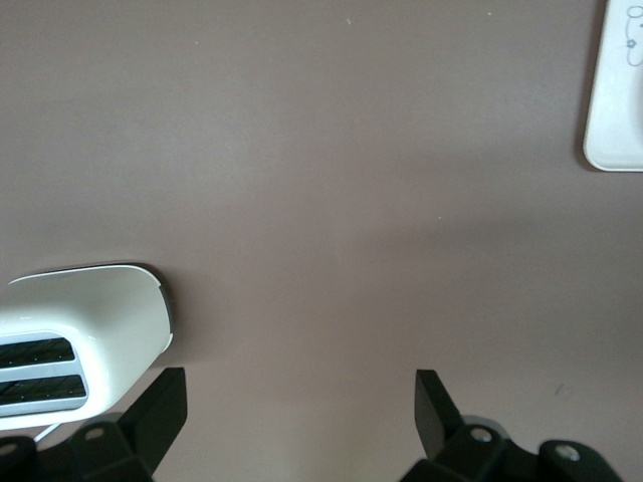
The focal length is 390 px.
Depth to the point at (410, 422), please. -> 0.577 m
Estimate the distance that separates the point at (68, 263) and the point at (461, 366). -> 0.566 m
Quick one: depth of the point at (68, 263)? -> 0.528 m
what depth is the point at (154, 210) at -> 0.508 m
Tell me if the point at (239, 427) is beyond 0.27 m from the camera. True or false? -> true
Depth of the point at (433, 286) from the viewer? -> 0.527 m
